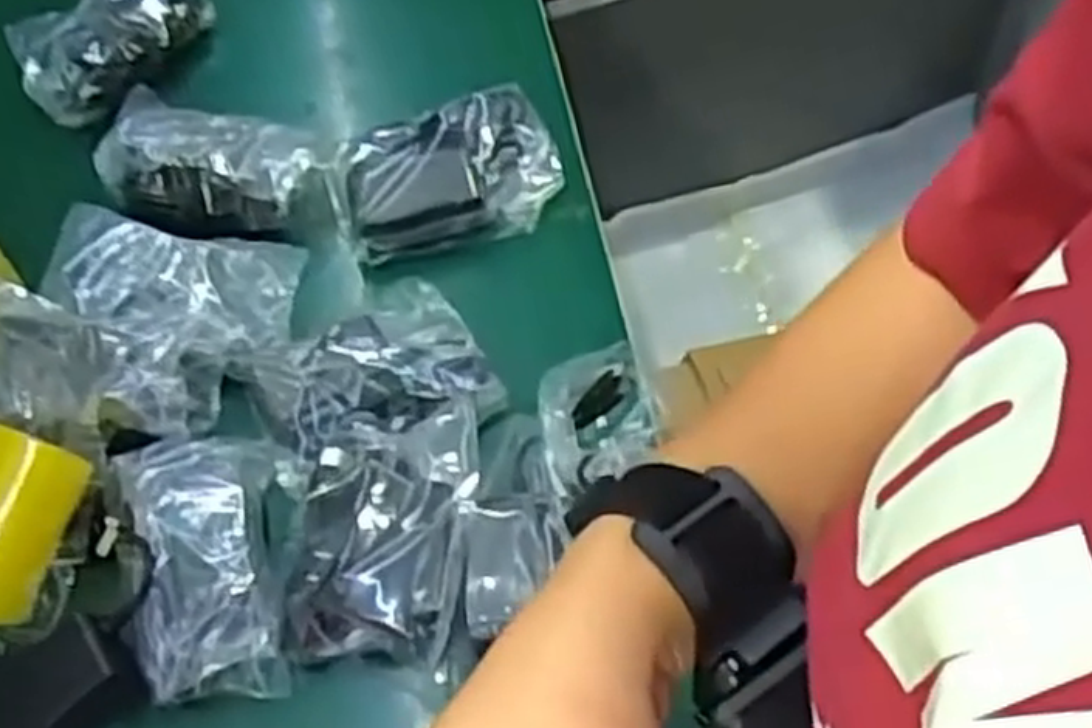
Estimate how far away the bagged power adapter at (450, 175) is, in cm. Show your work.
Edge pixels: (344, 221), (555, 142)
Real span ~ 12.6 cm
Apparent span = sqrt((555 - 344)**2 + (221 - 142)**2) = 225 px
Focal length ~ 1190 px
Depth = focal length * real span / apparent span = 1190 * 12.6 / 225 = 66.6 cm
